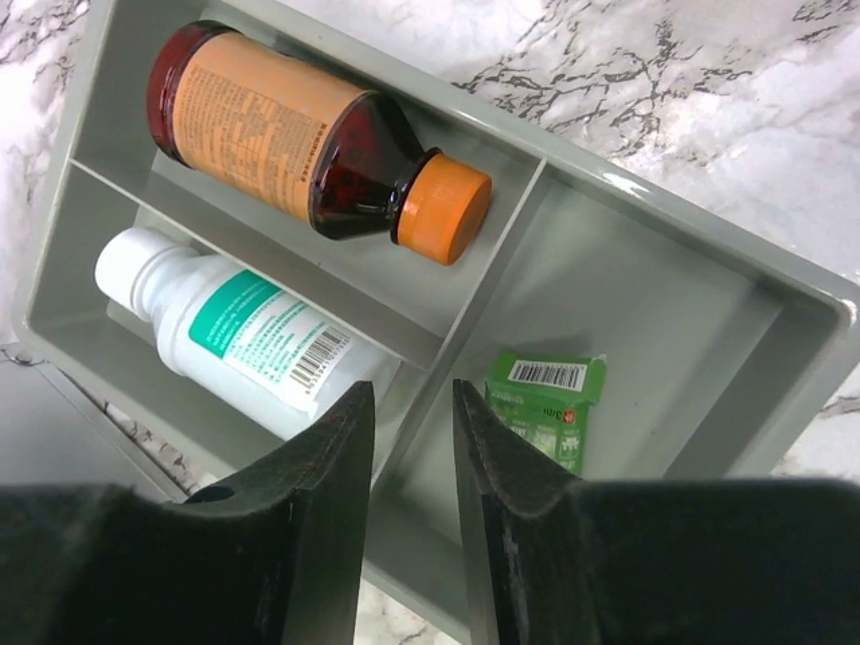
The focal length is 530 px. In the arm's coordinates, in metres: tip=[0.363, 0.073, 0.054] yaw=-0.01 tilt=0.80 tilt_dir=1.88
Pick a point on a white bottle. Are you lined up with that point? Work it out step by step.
White bottle: pixel (231, 332)
Where the gripper would land, going straight down: (419, 389)
Error right in the image: about -0.053 m
Error up in the image: about 0.017 m
Image right, in the arm's axes = (cos(yaw), sin(yaw)) = (cos(-0.01), sin(-0.01)) = (1.000, -0.010)
Image up, in the arm's axes = (-sin(yaw), cos(yaw)) = (0.010, 1.000)
Move = error right * image right + error up * image up = -0.053 * (1.000, -0.010) + 0.017 * (0.010, 1.000) = (-0.053, 0.018) m
New position = tip + move = (0.363, 0.073) + (-0.053, 0.018) = (0.310, 0.091) m
Distance to move = sqrt((-0.053)^2 + 0.018^2) = 0.056 m
Lined up (within 0.02 m)? 0.056 >= 0.02, so no
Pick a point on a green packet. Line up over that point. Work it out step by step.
Green packet: pixel (542, 397)
Where the gripper would land, going straight down: (419, 389)
Error right in the image: about 0.034 m
Error up in the image: about -0.002 m
Image right, in the arm's axes = (cos(yaw), sin(yaw)) = (cos(-0.01), sin(-0.01)) = (1.000, -0.010)
Image up, in the arm's axes = (-sin(yaw), cos(yaw)) = (0.010, 1.000)
Move = error right * image right + error up * image up = 0.034 * (1.000, -0.010) + (-0.002) * (0.010, 1.000) = (0.034, -0.002) m
New position = tip + move = (0.363, 0.073) + (0.034, -0.002) = (0.397, 0.071) m
Distance to move = sqrt(0.034^2 + (-0.002)^2) = 0.034 m
Lined up before the move (within 0.02 m)? 0.034 >= 0.02, so no
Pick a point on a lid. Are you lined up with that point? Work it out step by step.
Lid: pixel (126, 255)
Where the gripper would land, going straight down: (419, 389)
Error right in the image: about -0.094 m
Error up in the image: about 0.040 m
Image right, in the arm's axes = (cos(yaw), sin(yaw)) = (cos(-0.01), sin(-0.01)) = (1.000, -0.010)
Image up, in the arm's axes = (-sin(yaw), cos(yaw)) = (0.010, 1.000)
Move = error right * image right + error up * image up = -0.094 * (1.000, -0.010) + 0.040 * (0.010, 1.000) = (-0.094, 0.041) m
New position = tip + move = (0.363, 0.073) + (-0.094, 0.041) = (0.269, 0.114) m
Distance to move = sqrt((-0.094)^2 + 0.041^2) = 0.103 m
Lined up (within 0.02 m)? 0.103 >= 0.02, so no
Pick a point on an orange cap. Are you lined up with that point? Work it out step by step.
Orange cap: pixel (446, 204)
Where the gripper would land, going straight down: (419, 389)
Error right in the image: about 0.009 m
Error up in the image: about 0.052 m
Image right, in the arm's axes = (cos(yaw), sin(yaw)) = (cos(-0.01), sin(-0.01)) = (1.000, -0.010)
Image up, in the arm's axes = (-sin(yaw), cos(yaw)) = (0.010, 1.000)
Move = error right * image right + error up * image up = 0.009 * (1.000, -0.010) + 0.052 * (0.010, 1.000) = (0.010, 0.052) m
New position = tip + move = (0.363, 0.073) + (0.010, 0.052) = (0.373, 0.125) m
Distance to move = sqrt(0.010^2 + 0.052^2) = 0.053 m
Lined up (within 0.02 m)? 0.053 >= 0.02, so no
